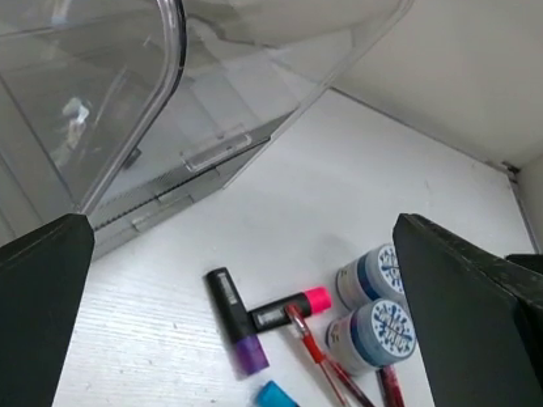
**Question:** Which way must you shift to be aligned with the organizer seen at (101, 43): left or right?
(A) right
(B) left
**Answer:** B

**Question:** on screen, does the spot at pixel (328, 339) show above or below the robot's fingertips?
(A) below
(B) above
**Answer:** A

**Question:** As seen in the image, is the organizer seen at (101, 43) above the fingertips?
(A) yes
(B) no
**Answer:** A

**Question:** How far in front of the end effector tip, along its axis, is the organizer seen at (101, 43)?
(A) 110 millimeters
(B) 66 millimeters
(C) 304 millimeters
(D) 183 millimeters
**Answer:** A

